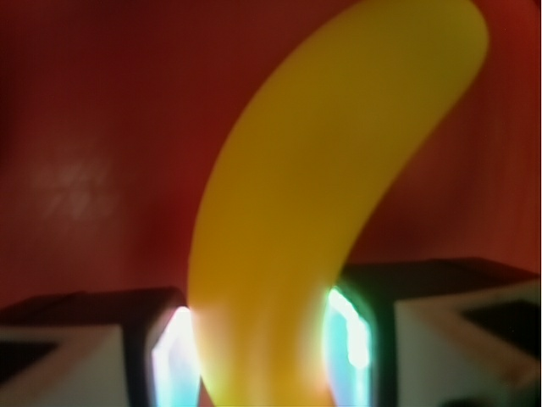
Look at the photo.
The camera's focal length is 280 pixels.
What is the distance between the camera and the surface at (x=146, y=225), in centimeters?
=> The depth is 7.2 cm.
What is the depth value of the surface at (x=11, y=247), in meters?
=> Roughly 0.072 m from the viewpoint.
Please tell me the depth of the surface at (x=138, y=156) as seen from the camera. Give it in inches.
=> 2.6 in from the camera.
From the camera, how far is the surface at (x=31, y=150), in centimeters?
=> The surface at (x=31, y=150) sits about 6.5 cm away.
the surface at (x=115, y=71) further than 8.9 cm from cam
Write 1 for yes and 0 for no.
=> 0
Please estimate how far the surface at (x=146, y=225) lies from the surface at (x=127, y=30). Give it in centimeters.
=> approx 4.6 cm
